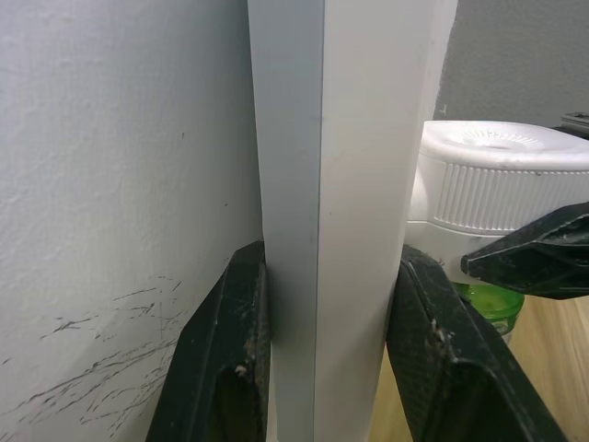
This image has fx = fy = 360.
Is the point at (120, 134) nearer the camera than the point at (510, 32), or is it the reverse? Use a full sentence. Of the two, the point at (120, 134) and the point at (510, 32), the one nearest the camera is the point at (120, 134).
What distance is the point at (395, 256) from the camera at? Tell me briefly. The depth at the point at (395, 256) is 7.2 cm.
Depth to the point at (154, 92), please. Use a full sentence. The image puts the point at (154, 92) at a depth of 8.1 cm.
depth of the point at (576, 319)
Use a full sentence. Looking through the camera, the point at (576, 319) is about 38.8 cm away.
